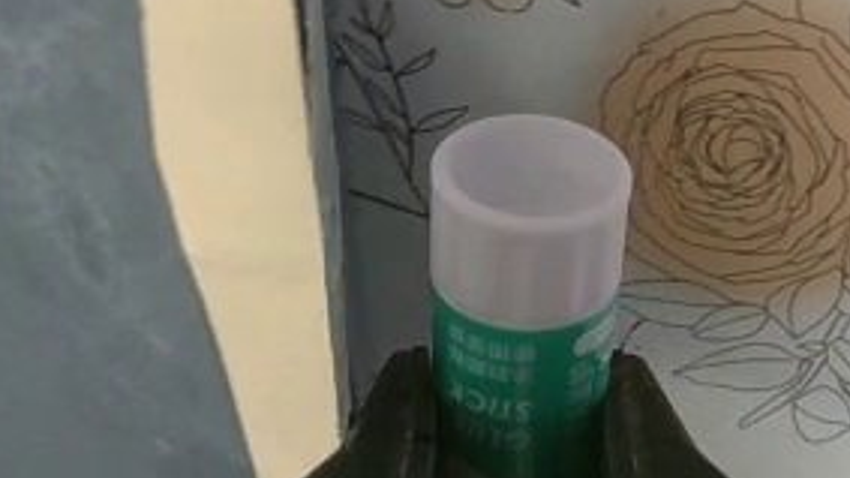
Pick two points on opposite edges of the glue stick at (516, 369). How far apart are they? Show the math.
Actual size ≈ 1.8 cm
Opposite edges: (435, 364), (606, 375)
Apparent size = √((606 - 435)² + (375 - 364)²) = 171 px
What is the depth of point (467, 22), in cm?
15.4
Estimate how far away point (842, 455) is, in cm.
17.1
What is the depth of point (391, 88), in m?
0.161
